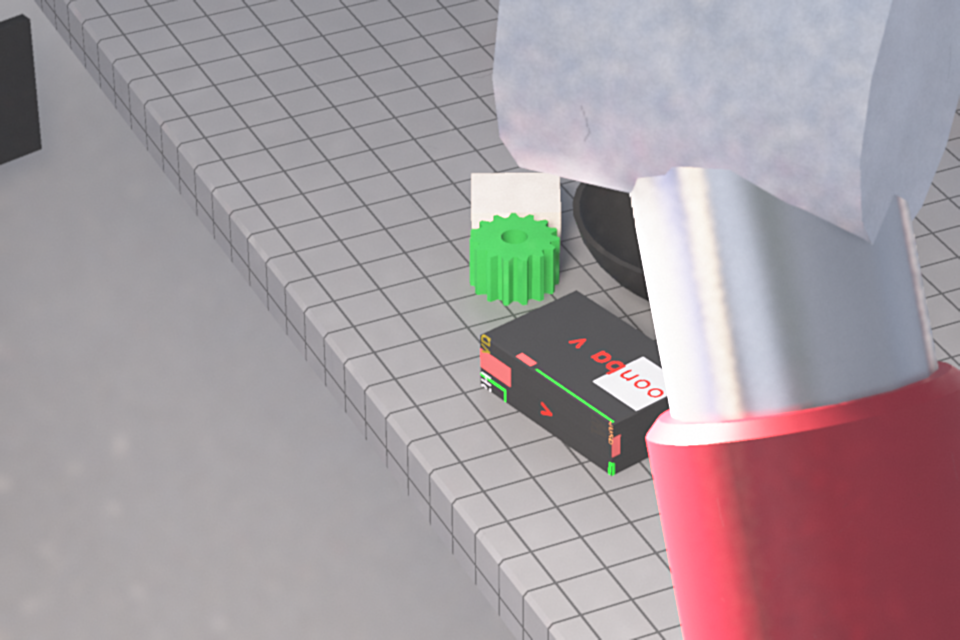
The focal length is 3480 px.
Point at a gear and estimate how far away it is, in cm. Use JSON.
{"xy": [514, 259], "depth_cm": 153.8}
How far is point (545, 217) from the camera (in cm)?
157.2
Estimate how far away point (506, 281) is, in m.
1.541
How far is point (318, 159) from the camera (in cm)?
165.3
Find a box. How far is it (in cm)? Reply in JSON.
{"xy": [579, 378], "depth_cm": 145.2}
